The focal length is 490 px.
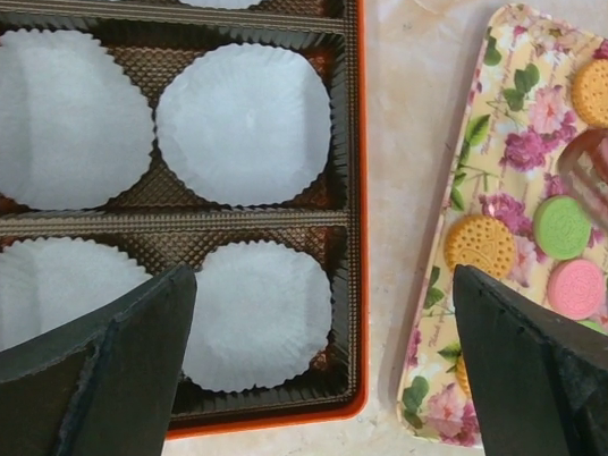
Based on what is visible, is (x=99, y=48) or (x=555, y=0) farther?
(x=555, y=0)

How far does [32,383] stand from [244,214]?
0.622 ft

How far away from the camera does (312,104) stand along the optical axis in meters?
0.29

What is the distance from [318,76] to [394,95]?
0.06m

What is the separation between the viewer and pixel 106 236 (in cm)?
27.2

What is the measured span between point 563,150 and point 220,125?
0.791 ft

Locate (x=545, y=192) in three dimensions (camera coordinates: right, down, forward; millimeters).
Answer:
(172, -26, 342)

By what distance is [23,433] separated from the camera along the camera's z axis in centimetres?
6.9

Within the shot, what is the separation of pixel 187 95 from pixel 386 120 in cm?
12.7

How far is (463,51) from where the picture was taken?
0.33 meters

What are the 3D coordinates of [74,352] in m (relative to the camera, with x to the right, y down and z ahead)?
(-0.039, 0.021, 0.086)

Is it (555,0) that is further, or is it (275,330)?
(555,0)

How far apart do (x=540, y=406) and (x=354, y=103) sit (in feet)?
0.66

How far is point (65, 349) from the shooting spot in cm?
8.7

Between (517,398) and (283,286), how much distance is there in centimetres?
21.1

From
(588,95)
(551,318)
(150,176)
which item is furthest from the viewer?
(588,95)

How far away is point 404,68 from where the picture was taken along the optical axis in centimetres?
31.8

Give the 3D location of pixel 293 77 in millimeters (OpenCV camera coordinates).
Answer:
(-6, -90, 292)

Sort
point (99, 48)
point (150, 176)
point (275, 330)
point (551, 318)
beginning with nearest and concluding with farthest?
point (551, 318)
point (99, 48)
point (150, 176)
point (275, 330)

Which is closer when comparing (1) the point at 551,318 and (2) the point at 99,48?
(1) the point at 551,318

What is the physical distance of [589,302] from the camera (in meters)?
0.35

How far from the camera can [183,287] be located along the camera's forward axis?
0.14 meters

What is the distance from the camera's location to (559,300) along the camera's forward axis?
34.2 centimetres
